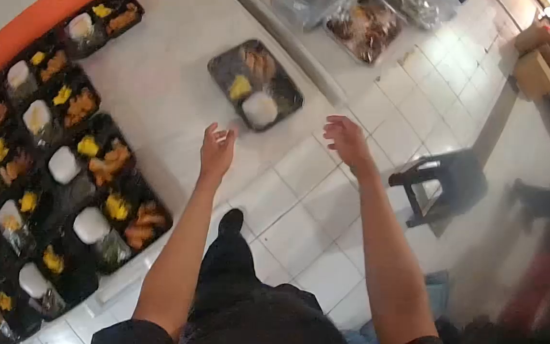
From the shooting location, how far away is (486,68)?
7.363 feet

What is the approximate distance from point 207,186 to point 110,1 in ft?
2.142

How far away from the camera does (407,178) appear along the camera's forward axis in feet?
5.661

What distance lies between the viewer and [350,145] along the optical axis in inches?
21.04

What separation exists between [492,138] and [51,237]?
2825 millimetres

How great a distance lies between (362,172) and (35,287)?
0.807m

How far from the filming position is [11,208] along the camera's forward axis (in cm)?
53.8

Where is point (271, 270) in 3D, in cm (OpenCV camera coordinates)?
(-1.7, 53.1, 154.1)

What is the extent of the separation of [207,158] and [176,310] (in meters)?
0.299

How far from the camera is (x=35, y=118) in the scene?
58.2 centimetres

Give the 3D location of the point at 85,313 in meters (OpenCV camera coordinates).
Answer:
(-0.470, 0.381, 0.581)

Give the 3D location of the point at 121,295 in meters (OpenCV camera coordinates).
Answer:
(-0.359, 0.309, 0.602)

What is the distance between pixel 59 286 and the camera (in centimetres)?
56.8

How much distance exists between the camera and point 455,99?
2027 millimetres

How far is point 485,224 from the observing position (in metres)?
1.767

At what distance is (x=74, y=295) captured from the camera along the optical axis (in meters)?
0.579

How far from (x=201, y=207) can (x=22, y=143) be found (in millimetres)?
546
